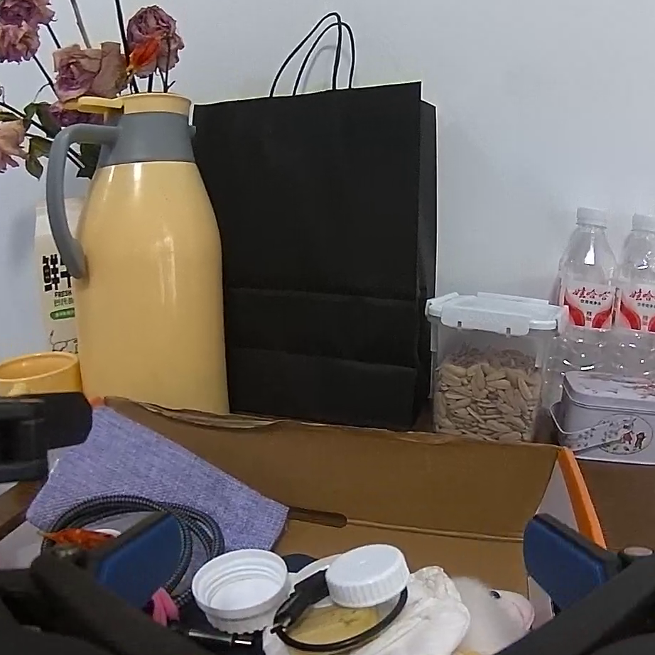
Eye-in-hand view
(1) Please work out how wide the white round cap at pixel [362, 577] is. Answer in cm. Leave out the unit.
Solution: 2.9
(2) Compare the depth of the yellow jug and the white round cap at pixel [362, 577]. Which is farther?
Solution: yellow jug
